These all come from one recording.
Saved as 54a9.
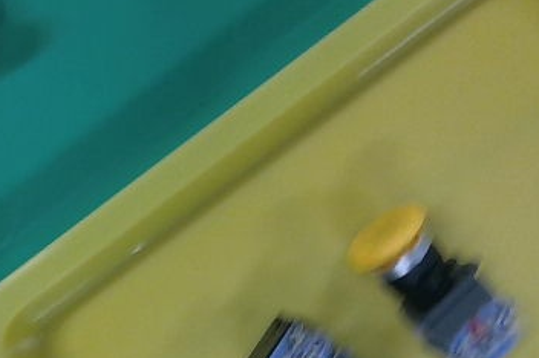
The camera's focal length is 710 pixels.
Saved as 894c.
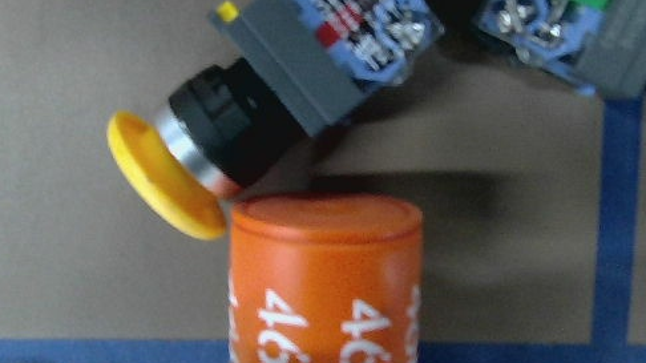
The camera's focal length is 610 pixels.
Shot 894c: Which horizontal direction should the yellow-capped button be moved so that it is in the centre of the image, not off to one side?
right
